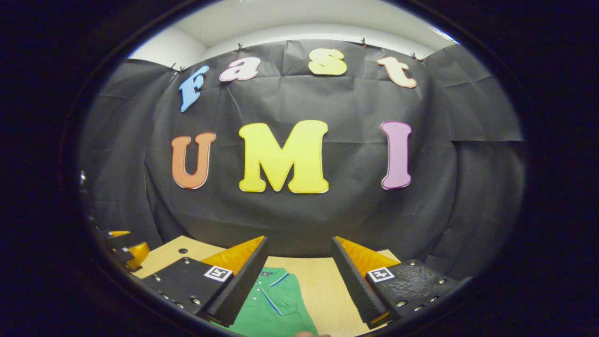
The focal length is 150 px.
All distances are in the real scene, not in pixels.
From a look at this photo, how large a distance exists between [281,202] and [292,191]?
0.220ft

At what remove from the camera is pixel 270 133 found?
0.561m

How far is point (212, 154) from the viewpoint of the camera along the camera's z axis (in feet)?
1.867

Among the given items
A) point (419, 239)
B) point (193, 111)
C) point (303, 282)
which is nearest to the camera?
point (303, 282)

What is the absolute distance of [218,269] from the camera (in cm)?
6.4

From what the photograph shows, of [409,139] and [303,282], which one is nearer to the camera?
[303,282]

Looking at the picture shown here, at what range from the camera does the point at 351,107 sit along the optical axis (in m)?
0.547

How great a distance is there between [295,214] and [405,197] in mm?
467

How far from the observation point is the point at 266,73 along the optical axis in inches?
22.86

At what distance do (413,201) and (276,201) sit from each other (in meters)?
0.584

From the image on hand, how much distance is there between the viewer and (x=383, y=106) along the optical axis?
0.530m

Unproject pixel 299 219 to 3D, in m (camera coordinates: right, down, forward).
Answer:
(-0.003, 0.201, 0.545)

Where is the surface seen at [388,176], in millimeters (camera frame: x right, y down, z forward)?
(343, 16, 515)

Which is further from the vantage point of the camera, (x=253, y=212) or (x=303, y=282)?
(x=253, y=212)

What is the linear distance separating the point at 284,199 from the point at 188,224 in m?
0.538

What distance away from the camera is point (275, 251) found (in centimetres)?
56.3

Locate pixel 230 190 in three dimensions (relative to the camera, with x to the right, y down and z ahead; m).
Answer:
(-0.284, 0.082, 0.563)

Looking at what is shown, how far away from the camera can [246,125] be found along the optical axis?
569mm

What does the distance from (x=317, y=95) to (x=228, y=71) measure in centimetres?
54.4

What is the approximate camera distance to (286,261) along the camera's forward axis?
1.707 ft

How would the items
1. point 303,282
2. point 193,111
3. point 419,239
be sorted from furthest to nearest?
1. point 193,111
2. point 419,239
3. point 303,282

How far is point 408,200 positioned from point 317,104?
1.979 feet
